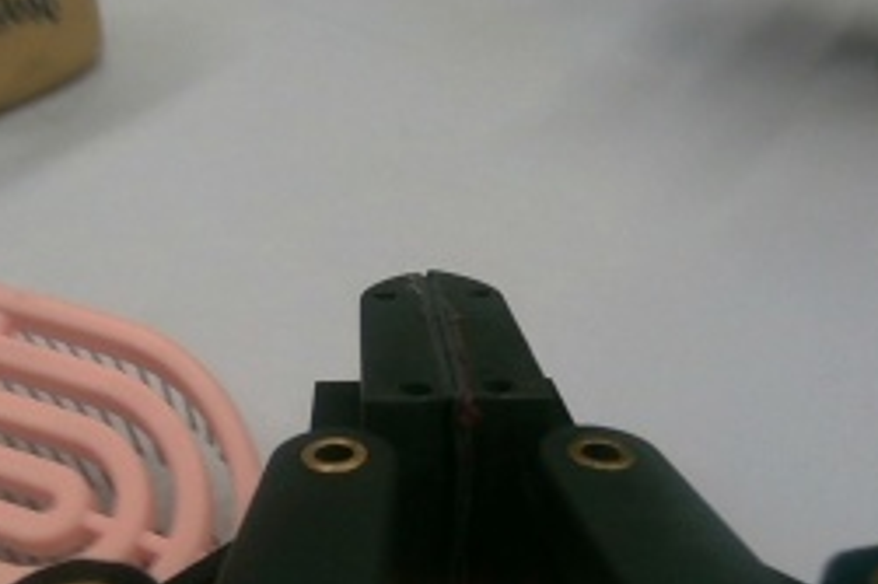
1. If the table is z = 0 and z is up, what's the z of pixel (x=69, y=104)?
0.0cm.
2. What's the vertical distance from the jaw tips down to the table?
6.3cm.
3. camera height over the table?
14.2cm.
